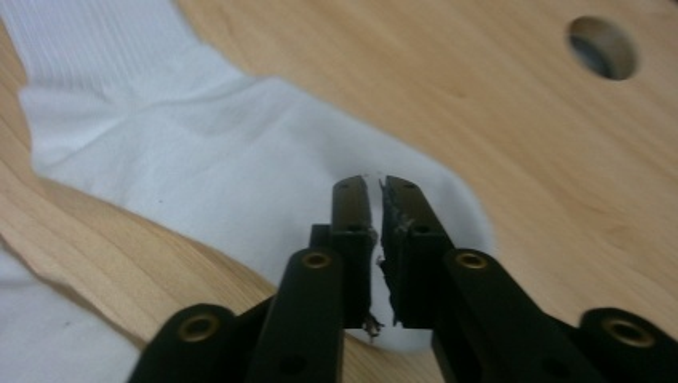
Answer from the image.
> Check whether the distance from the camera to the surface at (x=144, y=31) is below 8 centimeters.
no
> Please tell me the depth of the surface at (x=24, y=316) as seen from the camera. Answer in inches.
4.7 inches
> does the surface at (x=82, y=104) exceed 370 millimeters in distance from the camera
no
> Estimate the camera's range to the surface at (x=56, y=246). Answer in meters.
0.133 meters
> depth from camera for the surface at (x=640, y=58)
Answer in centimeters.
22.3 centimeters
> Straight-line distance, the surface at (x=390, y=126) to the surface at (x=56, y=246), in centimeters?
15.1 centimeters
